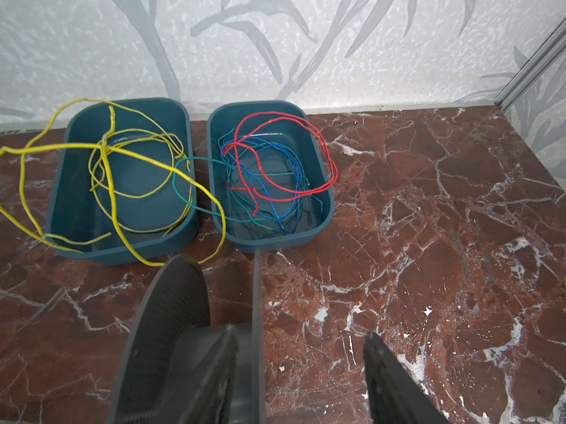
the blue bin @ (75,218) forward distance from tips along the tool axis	216 mm.
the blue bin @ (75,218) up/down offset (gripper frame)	Down 60 mm.
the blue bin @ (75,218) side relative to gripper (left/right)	Left.
